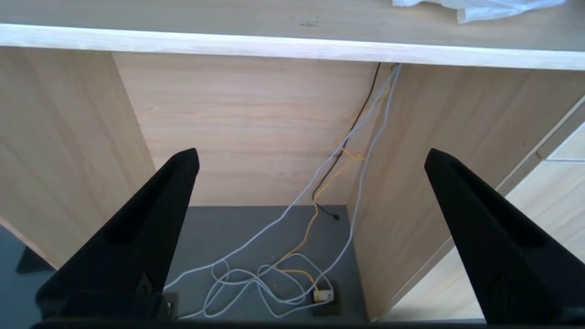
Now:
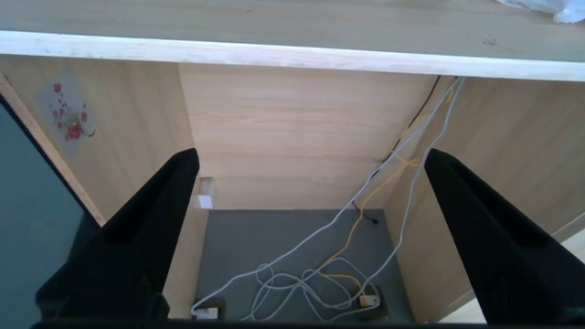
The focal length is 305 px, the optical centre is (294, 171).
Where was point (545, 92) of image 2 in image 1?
[458, 81]
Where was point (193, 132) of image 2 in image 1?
[141, 129]
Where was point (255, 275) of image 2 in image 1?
[210, 270]
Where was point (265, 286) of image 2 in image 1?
[219, 281]
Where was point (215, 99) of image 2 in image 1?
[157, 93]
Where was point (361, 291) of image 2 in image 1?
[313, 286]
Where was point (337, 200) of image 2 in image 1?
[298, 196]
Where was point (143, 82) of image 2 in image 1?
[55, 73]
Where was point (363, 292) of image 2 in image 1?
[315, 287]
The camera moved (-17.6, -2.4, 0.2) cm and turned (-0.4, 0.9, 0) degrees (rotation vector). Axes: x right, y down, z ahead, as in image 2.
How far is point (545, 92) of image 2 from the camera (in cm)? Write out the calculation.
Same point in image 1: (458, 81)
Lens distortion: small
Without the rotation = (458, 81) rotated by (0.4, -0.9, 0) degrees = (452, 79)
Parallax in x = 452 - 545 = -93 px
Pixels from centre = 452 - 294 = 158 px
Depth = (focal length * move right - pixels from centre * move ahead) / parallax = (305 * (-17.6) - 158 * 0.2) / (-93) = (-5368 - 31.6) / (-93) = -5399.6 / (-93) = 58.1 cm
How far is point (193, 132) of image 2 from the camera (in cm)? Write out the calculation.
Same point in image 1: (141, 129)
Lens distortion: small
Without the rotation = (141, 129) rotated by (0.4, -0.9, 0) degrees = (135, 126)
Parallax in x = 135 - 193 = -58 px
Pixels from centre = 135 - 294 = -159 px
Depth = (focal length * move right - pixels from centre * move ahead) / parallax = (305 * (-17.6) - (-159) * 0.2) / (-58) = (-5368 - (-31.8)) / (-58) = -5336.2 / (-58) = 92.0 cm
